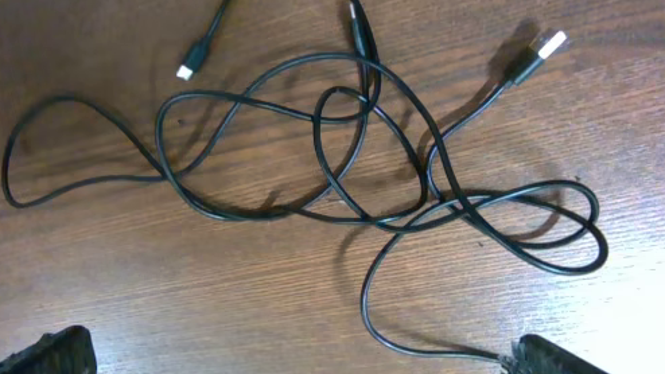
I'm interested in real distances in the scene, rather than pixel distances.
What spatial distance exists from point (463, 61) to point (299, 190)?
112 mm

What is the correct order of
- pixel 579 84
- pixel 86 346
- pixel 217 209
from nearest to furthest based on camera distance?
pixel 86 346 < pixel 579 84 < pixel 217 209

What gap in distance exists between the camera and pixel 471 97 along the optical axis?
0.23 meters

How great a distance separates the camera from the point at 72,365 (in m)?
0.08

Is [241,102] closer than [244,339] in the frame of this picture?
Yes

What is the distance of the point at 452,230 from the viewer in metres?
0.24

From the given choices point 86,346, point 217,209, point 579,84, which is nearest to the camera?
point 86,346

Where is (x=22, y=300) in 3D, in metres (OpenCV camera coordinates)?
(-0.220, 0.081, 0.294)

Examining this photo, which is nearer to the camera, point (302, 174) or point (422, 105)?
point (422, 105)

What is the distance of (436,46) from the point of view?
0.23m

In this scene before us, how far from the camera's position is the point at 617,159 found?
0.23 m

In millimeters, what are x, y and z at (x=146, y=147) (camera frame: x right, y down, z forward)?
(-116, -25, 266)

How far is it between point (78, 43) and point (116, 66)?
3.1 cm

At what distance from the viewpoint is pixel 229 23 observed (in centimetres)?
24.9

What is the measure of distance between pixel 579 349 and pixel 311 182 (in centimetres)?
16.9

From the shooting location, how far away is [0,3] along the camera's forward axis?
272mm

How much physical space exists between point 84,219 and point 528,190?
10.63 inches

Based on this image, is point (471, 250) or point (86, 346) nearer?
point (86, 346)

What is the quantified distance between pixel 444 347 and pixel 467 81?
0.15 meters

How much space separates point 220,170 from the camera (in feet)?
0.85

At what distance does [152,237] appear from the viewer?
0.27 m

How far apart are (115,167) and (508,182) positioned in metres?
0.23

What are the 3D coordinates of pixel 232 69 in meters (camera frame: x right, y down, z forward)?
(-0.059, -0.068, 0.252)
